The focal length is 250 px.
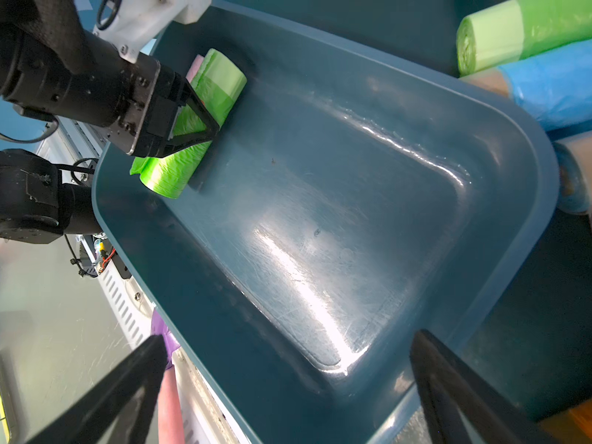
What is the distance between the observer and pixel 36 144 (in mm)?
482

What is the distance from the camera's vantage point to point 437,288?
198mm

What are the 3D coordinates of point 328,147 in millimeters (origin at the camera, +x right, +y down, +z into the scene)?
(31, -69, 246)

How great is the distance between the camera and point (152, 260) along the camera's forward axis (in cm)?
25.0

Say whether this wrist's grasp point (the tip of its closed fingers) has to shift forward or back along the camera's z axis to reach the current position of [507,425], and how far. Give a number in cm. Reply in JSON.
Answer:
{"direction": "back", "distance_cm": 3.2}

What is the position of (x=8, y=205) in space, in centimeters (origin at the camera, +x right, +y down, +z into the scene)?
(-29.4, -1.5, 23.0)

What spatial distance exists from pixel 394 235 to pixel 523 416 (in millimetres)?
158

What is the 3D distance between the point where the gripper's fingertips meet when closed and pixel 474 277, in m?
0.121

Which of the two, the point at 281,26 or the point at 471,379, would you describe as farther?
the point at 281,26

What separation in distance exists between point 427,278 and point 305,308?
10.6 cm

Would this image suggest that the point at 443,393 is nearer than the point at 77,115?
Yes

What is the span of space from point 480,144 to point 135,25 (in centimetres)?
23.6

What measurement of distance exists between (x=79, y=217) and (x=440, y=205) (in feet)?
1.327

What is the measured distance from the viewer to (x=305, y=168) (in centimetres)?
25.3

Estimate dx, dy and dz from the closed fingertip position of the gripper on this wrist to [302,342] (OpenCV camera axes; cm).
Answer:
(0.7, 5.7, 14.2)

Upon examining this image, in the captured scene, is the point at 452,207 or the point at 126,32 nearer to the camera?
the point at 126,32

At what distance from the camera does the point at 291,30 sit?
0.191 m

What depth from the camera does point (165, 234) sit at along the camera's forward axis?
0.954 ft

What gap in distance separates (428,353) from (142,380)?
9.7cm

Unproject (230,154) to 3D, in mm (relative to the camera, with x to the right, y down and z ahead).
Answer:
(-79, -75, 287)

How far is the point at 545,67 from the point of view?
0.528ft

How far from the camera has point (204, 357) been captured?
0.642 feet

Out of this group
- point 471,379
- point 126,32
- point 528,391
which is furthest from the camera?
point 528,391

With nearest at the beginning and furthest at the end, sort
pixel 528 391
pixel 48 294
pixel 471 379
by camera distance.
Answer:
pixel 471 379 < pixel 528 391 < pixel 48 294

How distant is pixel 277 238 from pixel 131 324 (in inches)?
9.43

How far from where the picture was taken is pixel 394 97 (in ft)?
0.605

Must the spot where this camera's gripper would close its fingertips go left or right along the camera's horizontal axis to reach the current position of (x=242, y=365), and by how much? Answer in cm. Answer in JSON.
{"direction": "left", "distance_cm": 4.2}
